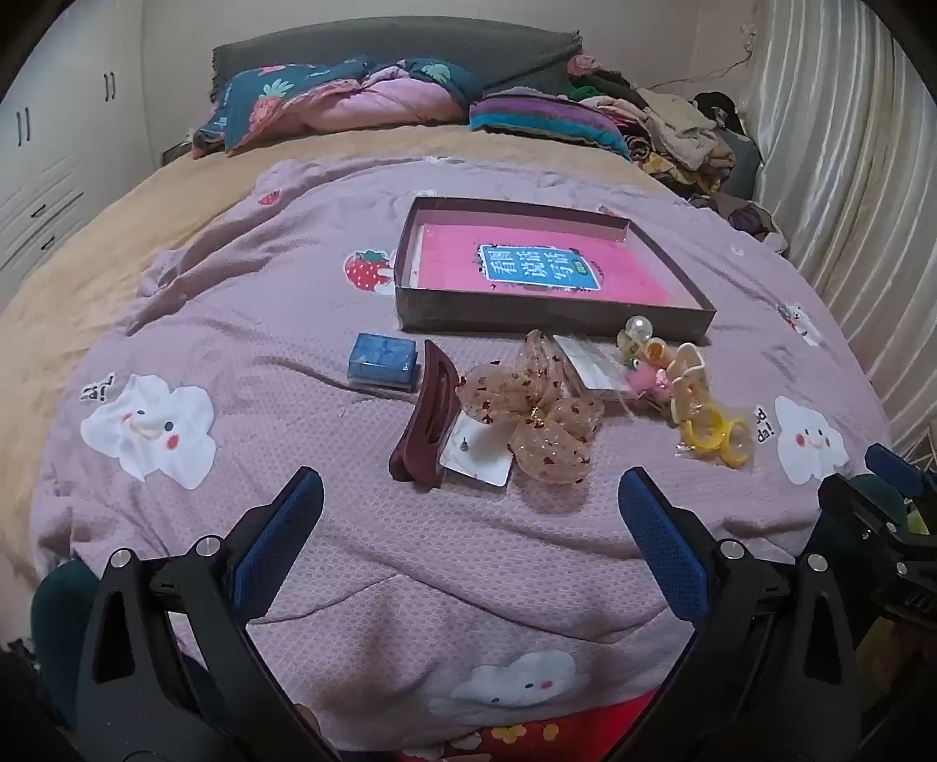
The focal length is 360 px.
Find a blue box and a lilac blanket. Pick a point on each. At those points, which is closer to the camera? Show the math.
Blue box: pixel (382, 361), depth ≈ 23.0 cm
Lilac blanket: pixel (424, 617), depth ≈ 14.8 cm
Compare the depths: 14.8 < 23.0
Answer: lilac blanket
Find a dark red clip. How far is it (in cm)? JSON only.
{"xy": [414, 459], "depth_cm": 19.2}
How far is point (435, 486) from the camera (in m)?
0.197
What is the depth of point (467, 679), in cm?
13.6
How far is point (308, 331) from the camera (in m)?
0.274
